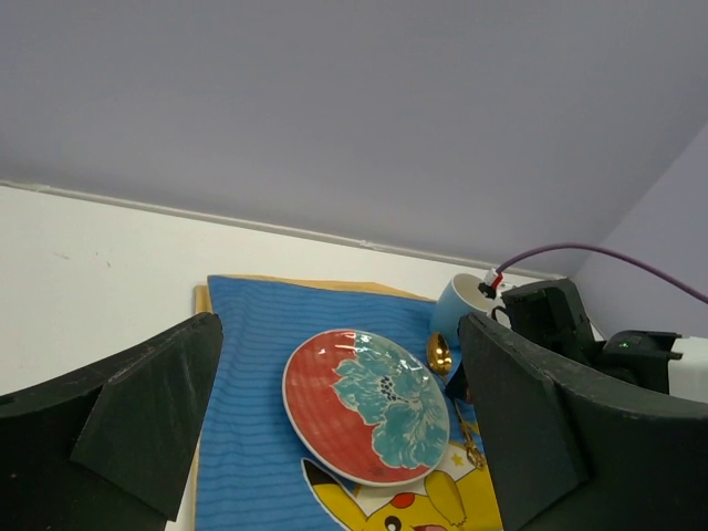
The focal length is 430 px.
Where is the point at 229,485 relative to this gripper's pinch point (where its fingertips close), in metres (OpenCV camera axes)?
(-0.115, 0.187, 0.259)

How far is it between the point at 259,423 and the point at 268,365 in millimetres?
77

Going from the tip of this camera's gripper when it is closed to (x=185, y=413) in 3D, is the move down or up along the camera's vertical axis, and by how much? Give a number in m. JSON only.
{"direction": "down", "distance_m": 0.023}

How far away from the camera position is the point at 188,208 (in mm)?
736

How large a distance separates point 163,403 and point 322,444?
1.282 feet

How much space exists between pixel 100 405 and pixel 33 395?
0.037 feet

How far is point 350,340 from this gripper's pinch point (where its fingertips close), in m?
0.453

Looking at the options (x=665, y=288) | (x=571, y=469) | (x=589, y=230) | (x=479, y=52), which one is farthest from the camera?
(x=589, y=230)

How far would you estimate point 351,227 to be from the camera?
2.715ft

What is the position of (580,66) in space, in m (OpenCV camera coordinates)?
(0.363, -0.334, 0.697)

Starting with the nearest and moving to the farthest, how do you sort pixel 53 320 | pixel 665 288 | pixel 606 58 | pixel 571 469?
1. pixel 571 469
2. pixel 53 320
3. pixel 606 58
4. pixel 665 288

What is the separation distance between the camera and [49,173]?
0.651 metres

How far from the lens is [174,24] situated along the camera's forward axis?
0.555m

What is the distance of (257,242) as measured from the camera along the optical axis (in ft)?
2.352

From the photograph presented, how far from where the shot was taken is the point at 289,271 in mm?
691

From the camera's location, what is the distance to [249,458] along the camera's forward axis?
1.444 feet

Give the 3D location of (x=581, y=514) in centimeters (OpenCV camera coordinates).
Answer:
(3.9, 4.3, 7.5)

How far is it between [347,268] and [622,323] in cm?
62.2

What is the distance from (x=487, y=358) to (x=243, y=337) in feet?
1.506

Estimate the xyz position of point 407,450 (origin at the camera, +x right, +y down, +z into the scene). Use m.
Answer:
(0.059, 0.208, 0.503)

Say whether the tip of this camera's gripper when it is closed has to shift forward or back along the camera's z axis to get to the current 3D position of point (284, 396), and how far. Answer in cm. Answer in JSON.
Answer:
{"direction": "forward", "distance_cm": 33.3}

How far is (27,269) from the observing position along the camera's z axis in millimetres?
516

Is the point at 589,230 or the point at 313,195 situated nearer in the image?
the point at 313,195

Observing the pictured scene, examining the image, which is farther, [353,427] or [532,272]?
[532,272]

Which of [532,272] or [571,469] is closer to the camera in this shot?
[571,469]

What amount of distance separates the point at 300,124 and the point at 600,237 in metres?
0.725

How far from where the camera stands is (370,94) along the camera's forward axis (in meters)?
0.664
